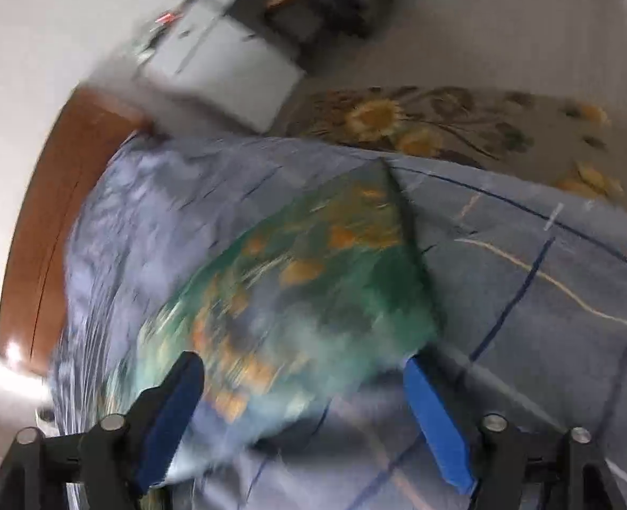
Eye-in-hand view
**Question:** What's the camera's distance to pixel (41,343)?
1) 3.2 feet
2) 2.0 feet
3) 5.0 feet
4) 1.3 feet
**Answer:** 3

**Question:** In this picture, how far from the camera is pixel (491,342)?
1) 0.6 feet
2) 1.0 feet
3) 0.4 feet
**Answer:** 3

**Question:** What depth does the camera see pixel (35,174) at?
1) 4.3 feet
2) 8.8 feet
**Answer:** 1

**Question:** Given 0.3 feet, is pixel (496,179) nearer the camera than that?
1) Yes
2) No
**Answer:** 2

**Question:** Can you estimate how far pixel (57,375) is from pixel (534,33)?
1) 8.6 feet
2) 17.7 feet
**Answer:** 1

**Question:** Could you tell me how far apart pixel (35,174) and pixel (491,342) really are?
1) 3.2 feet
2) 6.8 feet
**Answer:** 2

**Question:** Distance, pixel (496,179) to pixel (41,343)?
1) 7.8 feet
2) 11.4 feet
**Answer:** 1

